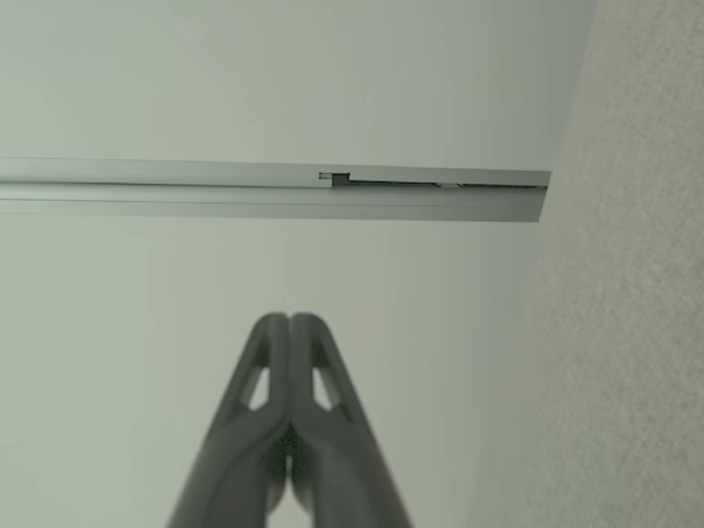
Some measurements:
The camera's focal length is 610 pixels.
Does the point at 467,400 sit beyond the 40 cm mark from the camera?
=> yes
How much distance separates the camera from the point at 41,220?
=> 71.0 cm from the camera.
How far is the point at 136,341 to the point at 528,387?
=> About 58.0 cm apart.
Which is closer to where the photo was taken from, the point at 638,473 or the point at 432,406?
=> The point at 638,473.
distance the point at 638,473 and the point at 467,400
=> 62.2 cm or so.
